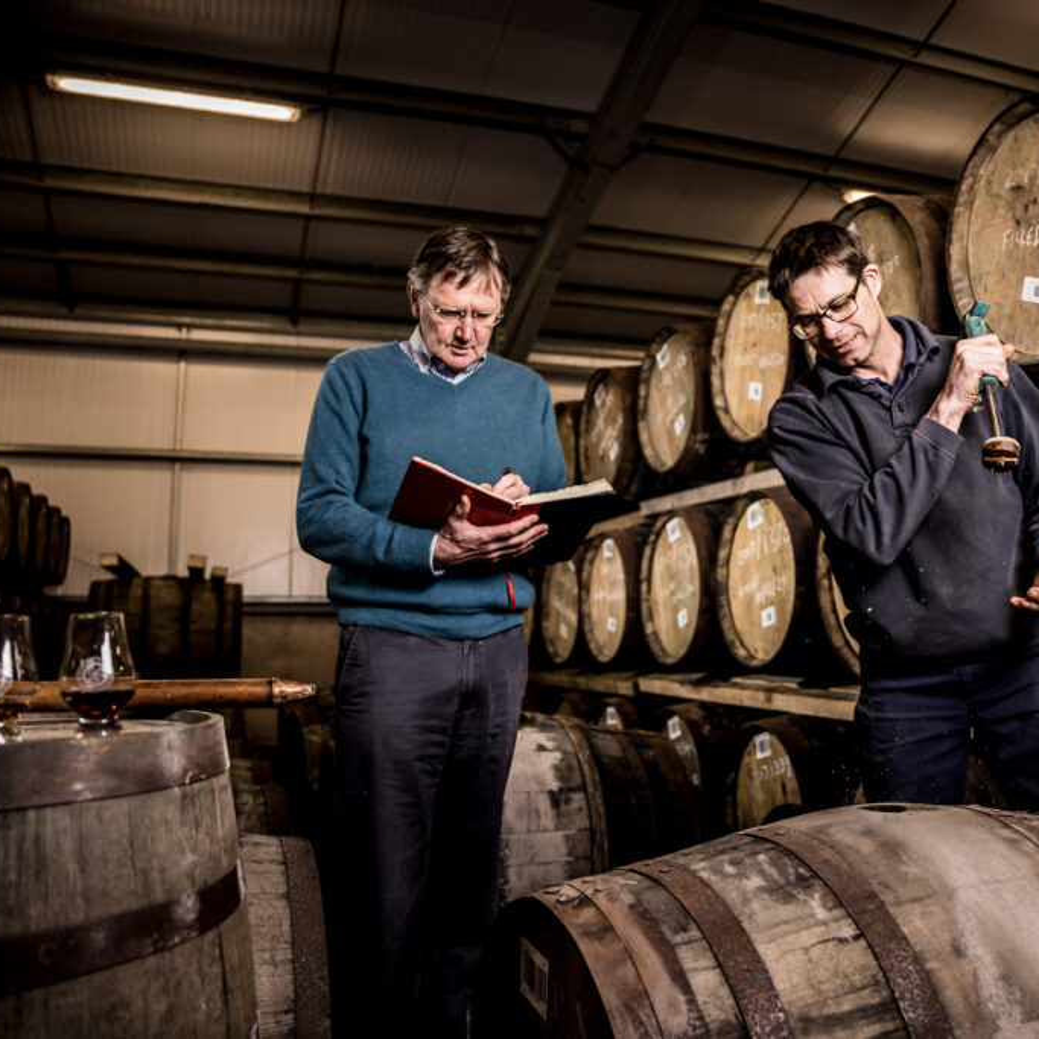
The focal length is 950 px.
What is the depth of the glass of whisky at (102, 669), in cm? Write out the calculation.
Edge pixels: (97, 611), (97, 729)
Actual size ≈ 18.2 cm
Apparent size = 729 - 611 = 118 px
Depth = focal length × actual size / apparent size = 950 × 18.2 / 118 = 146.5 cm
